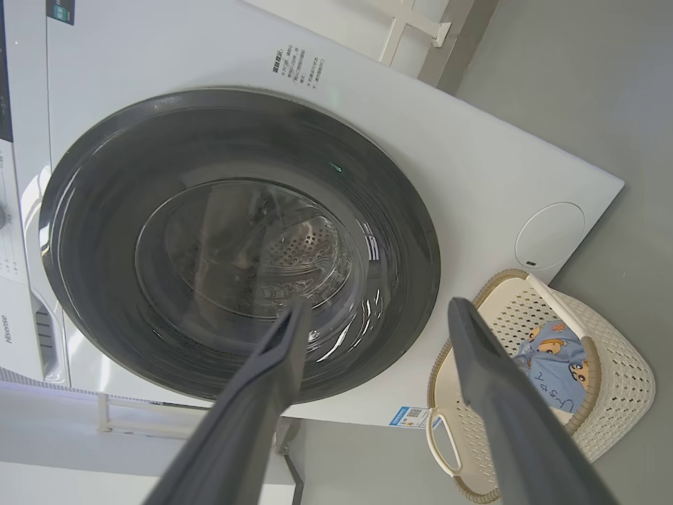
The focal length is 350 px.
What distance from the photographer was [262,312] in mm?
558

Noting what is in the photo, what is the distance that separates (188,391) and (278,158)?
37.3cm

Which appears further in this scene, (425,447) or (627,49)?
(425,447)

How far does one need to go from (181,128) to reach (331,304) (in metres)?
0.309

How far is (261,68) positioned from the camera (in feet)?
1.091

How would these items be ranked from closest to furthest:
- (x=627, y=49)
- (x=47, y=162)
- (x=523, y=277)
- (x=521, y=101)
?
(x=47, y=162) → (x=523, y=277) → (x=627, y=49) → (x=521, y=101)

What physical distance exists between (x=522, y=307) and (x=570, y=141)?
31.3cm

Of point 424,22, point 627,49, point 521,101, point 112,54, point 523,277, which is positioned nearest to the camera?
point 112,54

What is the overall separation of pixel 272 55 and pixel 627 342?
19.82 inches

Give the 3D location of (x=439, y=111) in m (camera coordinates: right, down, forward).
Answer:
(0.111, -0.151, 0.363)

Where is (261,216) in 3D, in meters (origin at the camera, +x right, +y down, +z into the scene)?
(-0.099, -0.048, 0.473)

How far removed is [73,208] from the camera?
377 mm

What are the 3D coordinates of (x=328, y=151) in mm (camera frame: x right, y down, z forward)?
(-8, -100, 346)

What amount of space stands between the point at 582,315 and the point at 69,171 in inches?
22.48

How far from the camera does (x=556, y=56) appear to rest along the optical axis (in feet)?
2.117

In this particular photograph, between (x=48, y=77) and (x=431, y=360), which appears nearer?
(x=48, y=77)

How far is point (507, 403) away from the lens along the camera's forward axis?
0.216 ft

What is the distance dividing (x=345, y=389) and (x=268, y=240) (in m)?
0.263

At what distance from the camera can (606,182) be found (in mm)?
423

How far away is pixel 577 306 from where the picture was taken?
38.8 centimetres

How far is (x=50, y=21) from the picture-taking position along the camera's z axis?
0.300 m

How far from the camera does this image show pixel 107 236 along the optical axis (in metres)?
0.411

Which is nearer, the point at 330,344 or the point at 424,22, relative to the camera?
the point at 330,344
